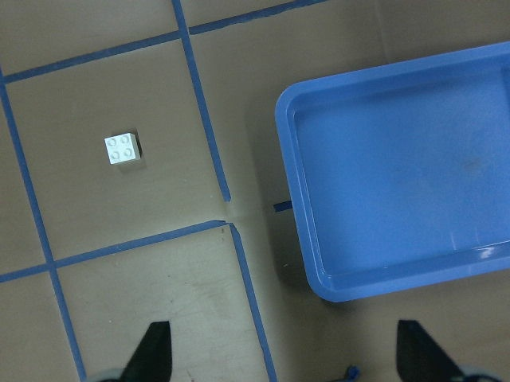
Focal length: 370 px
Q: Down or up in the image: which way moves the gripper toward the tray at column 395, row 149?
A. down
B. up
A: B.
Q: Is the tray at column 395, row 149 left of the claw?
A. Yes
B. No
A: B.
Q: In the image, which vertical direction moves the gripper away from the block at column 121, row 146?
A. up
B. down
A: B.
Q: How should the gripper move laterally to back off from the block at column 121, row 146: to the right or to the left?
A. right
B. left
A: A.
